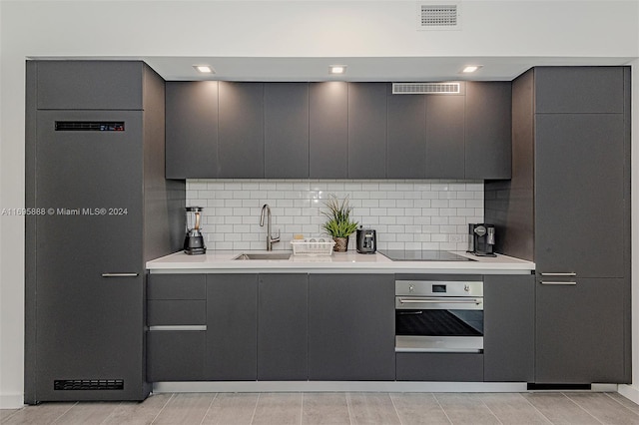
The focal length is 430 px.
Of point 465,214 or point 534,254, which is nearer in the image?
point 534,254

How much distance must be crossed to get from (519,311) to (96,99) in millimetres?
3235

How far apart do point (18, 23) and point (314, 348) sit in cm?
295

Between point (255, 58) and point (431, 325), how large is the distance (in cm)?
219

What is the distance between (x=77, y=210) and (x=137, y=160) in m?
0.52

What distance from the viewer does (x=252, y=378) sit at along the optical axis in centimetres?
301

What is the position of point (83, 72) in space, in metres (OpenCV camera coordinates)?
(-1.58, -0.94, 2.89)

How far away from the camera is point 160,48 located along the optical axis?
9.38 ft

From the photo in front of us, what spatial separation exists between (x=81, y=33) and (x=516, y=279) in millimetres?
3382

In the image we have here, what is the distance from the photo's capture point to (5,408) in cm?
286

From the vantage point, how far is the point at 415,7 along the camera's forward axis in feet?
9.43

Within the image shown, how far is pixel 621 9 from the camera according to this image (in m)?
2.88

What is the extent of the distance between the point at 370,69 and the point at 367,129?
0.46m

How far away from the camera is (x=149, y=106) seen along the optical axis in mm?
3021

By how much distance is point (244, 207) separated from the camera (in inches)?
149

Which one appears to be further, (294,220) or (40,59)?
(294,220)

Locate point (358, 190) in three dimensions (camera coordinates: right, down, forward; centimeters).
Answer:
(35, -20, 380)

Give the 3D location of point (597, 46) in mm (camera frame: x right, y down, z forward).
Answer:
(1854, -1109, 2879)

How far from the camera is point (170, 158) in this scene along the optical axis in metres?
3.34

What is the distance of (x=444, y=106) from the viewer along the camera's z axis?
3355mm
